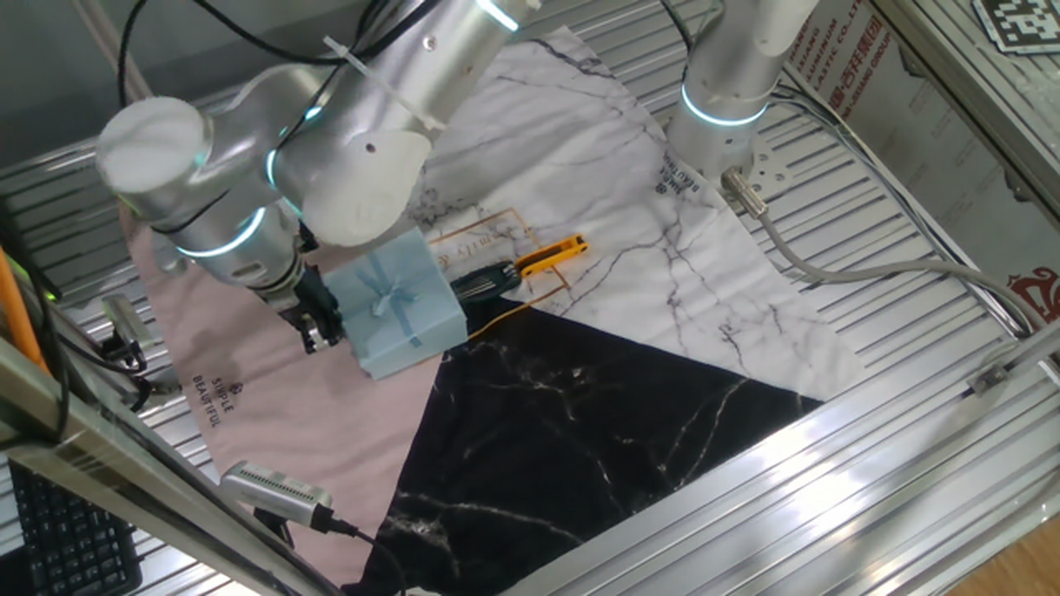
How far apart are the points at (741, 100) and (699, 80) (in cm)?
6.2
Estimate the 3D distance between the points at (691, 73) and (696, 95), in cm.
3.0
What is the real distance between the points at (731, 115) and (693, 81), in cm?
7.0
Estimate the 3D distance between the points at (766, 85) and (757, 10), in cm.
15.0
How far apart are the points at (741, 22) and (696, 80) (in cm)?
12.8
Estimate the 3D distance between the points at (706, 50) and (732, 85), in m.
0.058
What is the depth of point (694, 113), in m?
1.093
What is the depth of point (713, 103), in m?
1.056
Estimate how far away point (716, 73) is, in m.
1.015
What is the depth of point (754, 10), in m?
0.900
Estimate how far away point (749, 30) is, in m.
0.934
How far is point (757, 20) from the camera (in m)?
0.909
